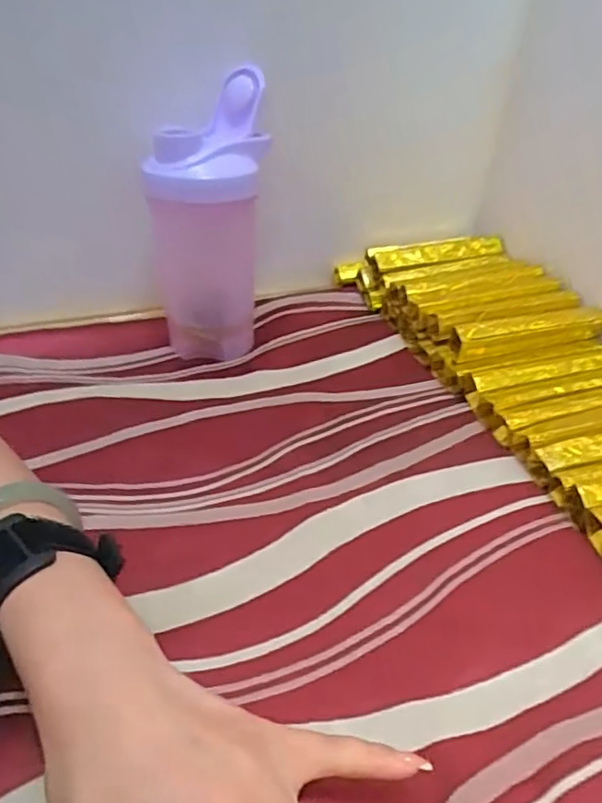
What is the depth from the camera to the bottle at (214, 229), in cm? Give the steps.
Opposite edges: (235, 69), (210, 359)
Physical size across the view ≈ 23.1 cm
Size in the image = √((235 − 210)² + (359 − 69)²) = 291 px
Focal length ≈ 630 px
Distance from the camera = focal length × physical size ÷ size in the image = 630 × 23.1 ÷ 291 = 50.0 cm
